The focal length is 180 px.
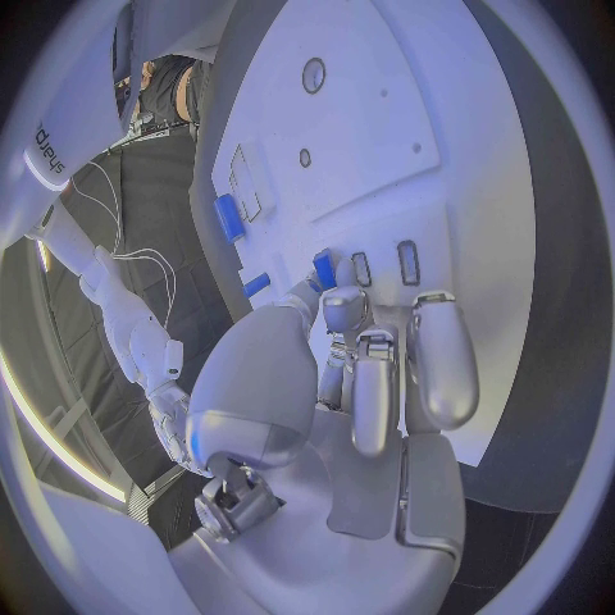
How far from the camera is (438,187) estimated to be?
70 mm

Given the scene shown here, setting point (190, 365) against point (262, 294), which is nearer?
point (262, 294)

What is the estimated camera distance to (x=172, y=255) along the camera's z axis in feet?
2.680

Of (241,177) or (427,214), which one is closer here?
(427,214)

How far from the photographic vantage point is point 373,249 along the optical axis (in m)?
0.112

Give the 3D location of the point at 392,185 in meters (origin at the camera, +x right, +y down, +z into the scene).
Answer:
(0.051, -0.062, 0.089)

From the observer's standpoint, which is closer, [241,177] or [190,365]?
[241,177]

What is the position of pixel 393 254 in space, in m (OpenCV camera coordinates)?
(0.054, -0.029, 0.102)

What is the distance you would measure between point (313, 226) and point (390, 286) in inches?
3.16

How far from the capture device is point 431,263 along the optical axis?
0.280ft

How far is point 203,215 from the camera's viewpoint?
1.389 feet

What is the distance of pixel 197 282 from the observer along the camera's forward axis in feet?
3.115

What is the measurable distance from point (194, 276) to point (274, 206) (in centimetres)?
101.6

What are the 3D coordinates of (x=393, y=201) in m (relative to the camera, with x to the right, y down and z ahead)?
(0.052, -0.054, 0.093)

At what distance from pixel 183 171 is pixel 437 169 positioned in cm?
146.1

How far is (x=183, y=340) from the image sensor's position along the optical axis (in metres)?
0.913

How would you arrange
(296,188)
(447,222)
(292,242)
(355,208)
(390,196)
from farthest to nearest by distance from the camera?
(292,242), (296,188), (355,208), (390,196), (447,222)

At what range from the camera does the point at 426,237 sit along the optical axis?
0.082m

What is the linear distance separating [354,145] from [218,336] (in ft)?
4.021

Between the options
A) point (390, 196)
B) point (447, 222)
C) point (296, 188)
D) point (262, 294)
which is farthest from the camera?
point (262, 294)

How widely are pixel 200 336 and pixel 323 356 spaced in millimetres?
1064

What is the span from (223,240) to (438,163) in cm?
40.8

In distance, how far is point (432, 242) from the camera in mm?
81
